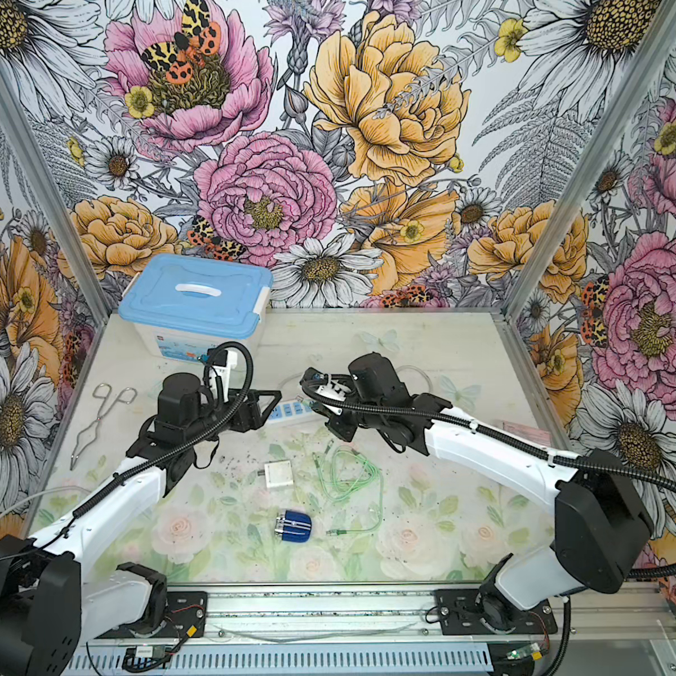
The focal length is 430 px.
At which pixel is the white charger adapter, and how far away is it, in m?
(278, 474), 0.891 m
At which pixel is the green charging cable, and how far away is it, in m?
(343, 472), 0.928 m
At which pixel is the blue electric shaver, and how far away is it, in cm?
(291, 525), 82.2 cm
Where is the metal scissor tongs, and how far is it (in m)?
(103, 390), 1.066 m
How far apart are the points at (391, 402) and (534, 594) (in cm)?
32.4
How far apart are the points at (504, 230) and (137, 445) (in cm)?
99.2
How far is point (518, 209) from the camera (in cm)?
104.0
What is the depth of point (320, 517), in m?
0.867
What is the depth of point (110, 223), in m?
1.062
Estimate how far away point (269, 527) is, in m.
0.852
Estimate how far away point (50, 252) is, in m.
1.014
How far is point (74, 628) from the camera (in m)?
0.440
